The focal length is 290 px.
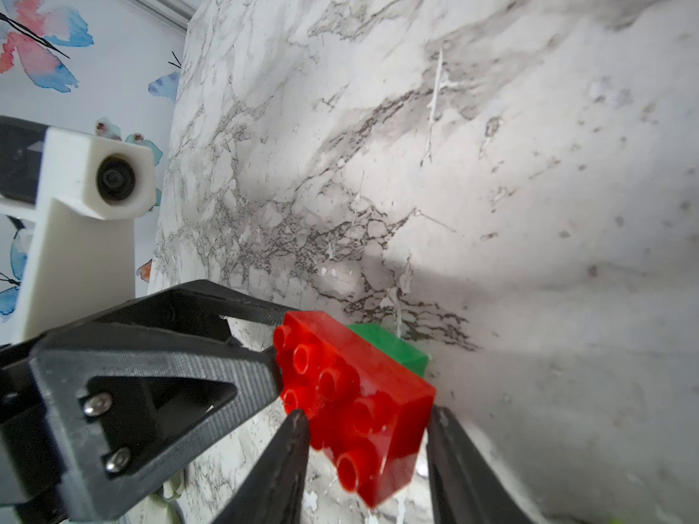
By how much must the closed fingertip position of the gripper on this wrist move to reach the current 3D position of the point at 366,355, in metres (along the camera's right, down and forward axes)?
(0.001, -0.022, 0.000)

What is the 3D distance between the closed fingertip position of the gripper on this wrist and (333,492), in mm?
78

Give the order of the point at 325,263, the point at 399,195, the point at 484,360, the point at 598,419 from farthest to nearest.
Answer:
the point at 325,263 > the point at 399,195 > the point at 484,360 > the point at 598,419

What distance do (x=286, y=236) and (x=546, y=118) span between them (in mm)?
157

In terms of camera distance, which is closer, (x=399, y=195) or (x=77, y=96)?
(x=399, y=195)

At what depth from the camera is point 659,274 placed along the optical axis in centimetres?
7.0

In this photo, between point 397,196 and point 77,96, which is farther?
point 77,96

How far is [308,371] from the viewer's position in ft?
0.319

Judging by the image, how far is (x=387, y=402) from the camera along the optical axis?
3.11 inches

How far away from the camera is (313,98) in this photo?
0.196 metres

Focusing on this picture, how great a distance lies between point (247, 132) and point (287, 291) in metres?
0.157

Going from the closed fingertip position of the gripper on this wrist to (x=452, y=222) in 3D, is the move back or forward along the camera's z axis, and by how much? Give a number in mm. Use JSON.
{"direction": "forward", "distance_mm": 18}

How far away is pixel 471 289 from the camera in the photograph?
0.105m

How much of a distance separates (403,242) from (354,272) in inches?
1.30

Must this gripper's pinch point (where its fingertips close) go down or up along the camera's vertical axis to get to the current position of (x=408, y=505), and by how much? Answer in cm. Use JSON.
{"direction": "down", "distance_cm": 3.9}

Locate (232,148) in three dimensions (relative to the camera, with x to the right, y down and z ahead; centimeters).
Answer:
(-11.4, -10.4, 29.3)

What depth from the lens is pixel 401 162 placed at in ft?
0.443

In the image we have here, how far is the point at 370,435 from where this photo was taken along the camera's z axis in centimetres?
8.1

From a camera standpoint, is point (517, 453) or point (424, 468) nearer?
point (517, 453)

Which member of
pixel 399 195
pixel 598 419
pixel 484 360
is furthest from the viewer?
pixel 399 195

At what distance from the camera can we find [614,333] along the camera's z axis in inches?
2.97

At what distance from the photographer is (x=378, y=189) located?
14.4cm

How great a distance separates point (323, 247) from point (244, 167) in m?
0.145

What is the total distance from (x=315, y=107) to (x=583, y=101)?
0.492 feet

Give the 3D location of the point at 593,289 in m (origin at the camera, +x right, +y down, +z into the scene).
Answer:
(0.069, 0.007, 0.079)

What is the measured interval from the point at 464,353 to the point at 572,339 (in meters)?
0.034

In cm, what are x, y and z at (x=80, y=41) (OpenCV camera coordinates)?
(-42.3, -32.5, 48.1)
